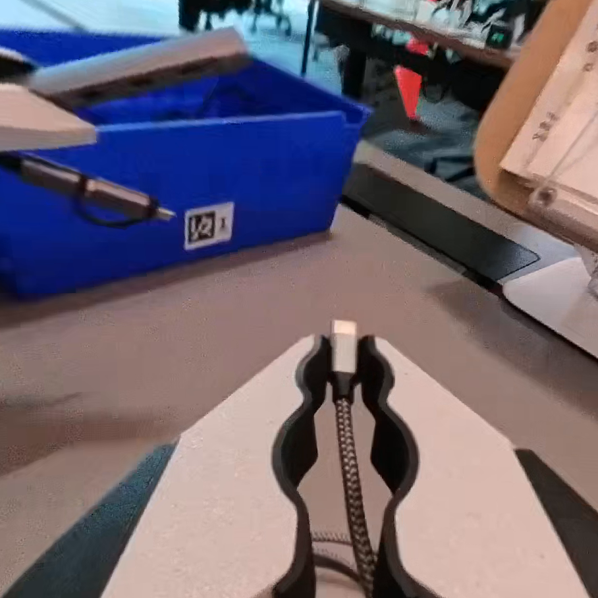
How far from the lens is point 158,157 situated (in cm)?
35.2

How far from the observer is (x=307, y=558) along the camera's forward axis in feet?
0.230

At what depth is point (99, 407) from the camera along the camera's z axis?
11.08 inches

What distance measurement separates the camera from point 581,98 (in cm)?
35.0

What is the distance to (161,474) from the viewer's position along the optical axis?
0.086 m

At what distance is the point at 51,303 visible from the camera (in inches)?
13.88

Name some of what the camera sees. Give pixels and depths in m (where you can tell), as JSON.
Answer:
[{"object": "braided cable", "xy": [357, 497]}, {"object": "blue bin", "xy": [261, 168], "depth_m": 0.409}, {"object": "hub", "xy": [137, 70], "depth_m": 0.213}]
